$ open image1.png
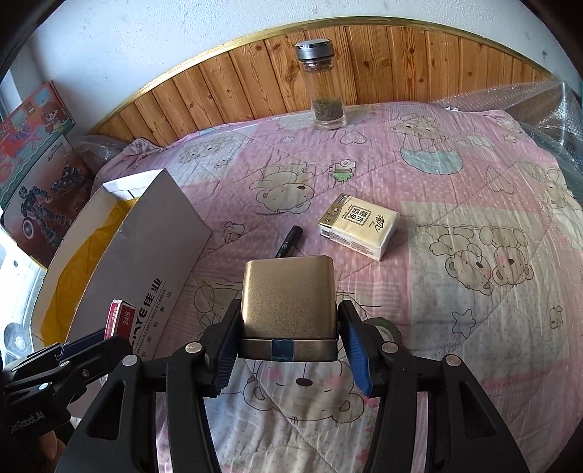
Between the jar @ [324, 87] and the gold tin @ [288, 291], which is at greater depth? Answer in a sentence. I think the jar.
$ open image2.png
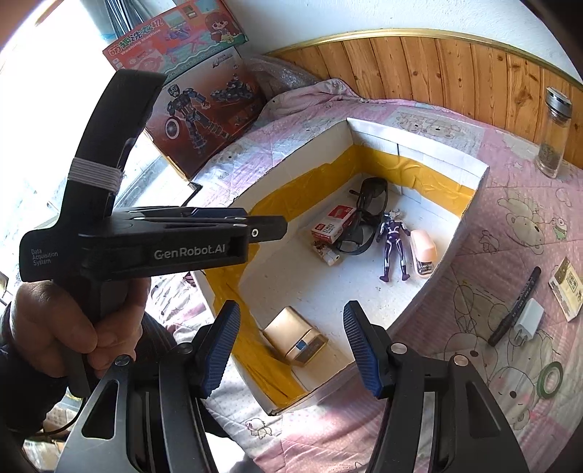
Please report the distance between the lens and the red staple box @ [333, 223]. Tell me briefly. 313 mm.
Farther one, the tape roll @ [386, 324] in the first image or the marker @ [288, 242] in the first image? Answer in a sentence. The farther one is the marker.
